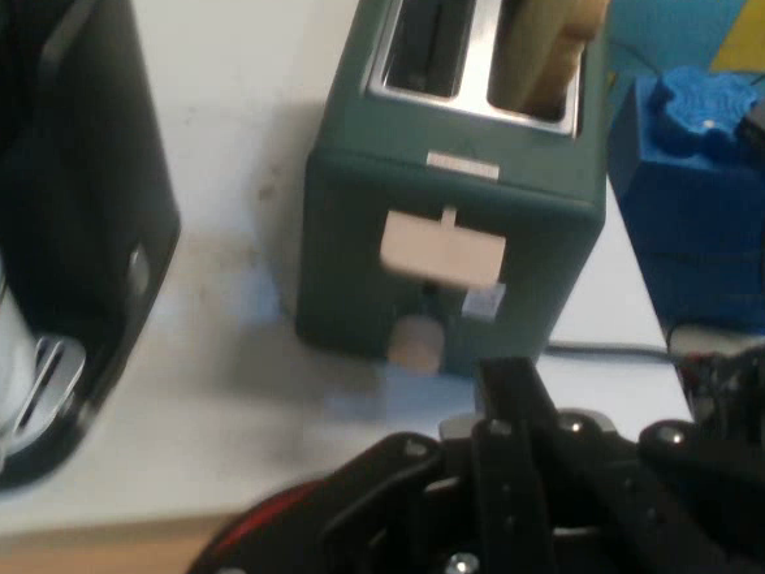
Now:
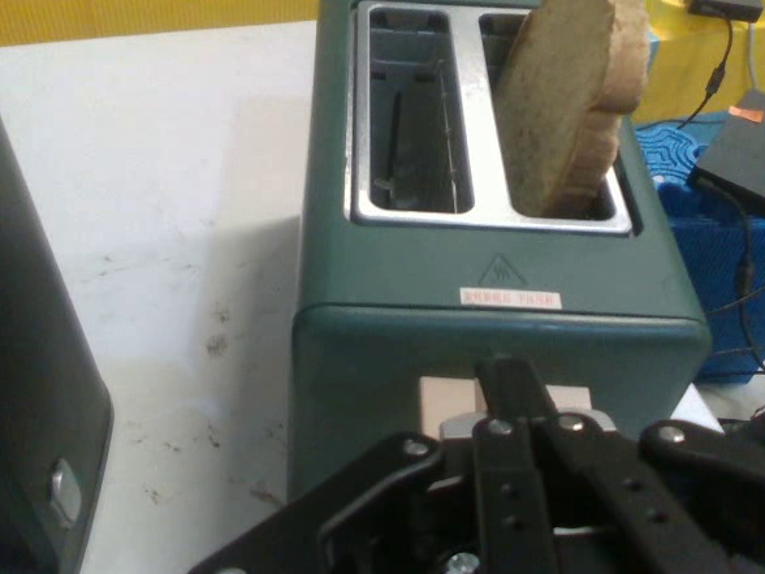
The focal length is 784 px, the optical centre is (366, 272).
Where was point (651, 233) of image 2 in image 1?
[588, 137]
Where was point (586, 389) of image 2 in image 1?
[503, 240]
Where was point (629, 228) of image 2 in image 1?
[572, 131]
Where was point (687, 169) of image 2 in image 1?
[737, 119]
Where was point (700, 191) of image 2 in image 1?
[745, 143]
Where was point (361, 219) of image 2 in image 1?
[370, 93]
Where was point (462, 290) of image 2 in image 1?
[429, 154]
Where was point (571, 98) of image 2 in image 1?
[553, 24]
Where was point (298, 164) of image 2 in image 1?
hidden
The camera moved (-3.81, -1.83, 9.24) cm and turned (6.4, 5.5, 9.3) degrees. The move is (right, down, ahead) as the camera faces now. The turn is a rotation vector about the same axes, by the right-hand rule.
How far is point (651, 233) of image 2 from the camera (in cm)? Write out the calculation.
In image 1: (588, 137)
Lens distortion: small
Corrected for the turn = (588, 137) rotated by (-6.4, -5.5, -9.3) degrees = (490, 201)
Disparity in x = 490 - 651 = -161 px
Pixels from centre = 490 - 366 = 124 px
Depth = (focal length * move right - pixels from centre * move ahead) / disparity = (784 * (-3.81) - 124 * 9.24) / (-161) = (-2987.04 - 1145.76) / (-161) = -4132.8 / (-161) = 25.7 cm
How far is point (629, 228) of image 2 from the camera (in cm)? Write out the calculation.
In image 1: (572, 131)
Lens distortion: small
Corrected for the turn = (572, 131) rotated by (-6.4, -5.5, -9.3) degrees = (474, 197)
Disparity in x = 474 - 629 = -155 px
Pixels from centre = 474 - 366 = 108 px
Depth = (focal length * move right - pixels from centre * move ahead) / disparity = (784 * (-3.81) - 108 * 9.24) / (-155) = (-2987.04 - 997.92) / (-155) = -3984.96 / (-155) = 25.7 cm
